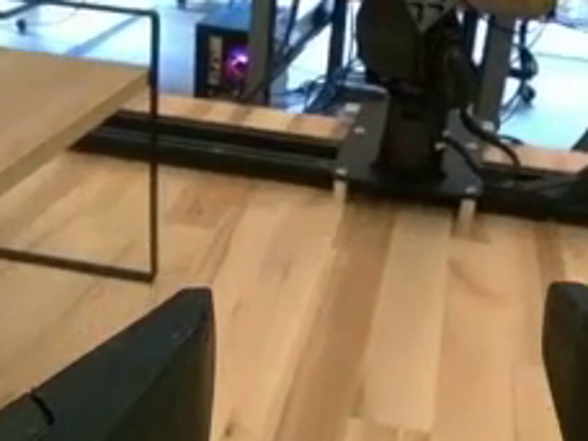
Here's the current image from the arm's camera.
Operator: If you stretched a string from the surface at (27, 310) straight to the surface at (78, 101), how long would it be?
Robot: 15.5 centimetres
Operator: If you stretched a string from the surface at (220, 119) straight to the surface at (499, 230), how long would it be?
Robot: 30.9 centimetres
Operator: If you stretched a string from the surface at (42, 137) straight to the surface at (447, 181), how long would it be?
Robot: 40.5 centimetres
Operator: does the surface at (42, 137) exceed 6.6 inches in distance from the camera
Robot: yes
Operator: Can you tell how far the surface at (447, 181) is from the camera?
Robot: 70.8 centimetres
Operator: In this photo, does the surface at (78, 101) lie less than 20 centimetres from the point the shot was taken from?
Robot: no
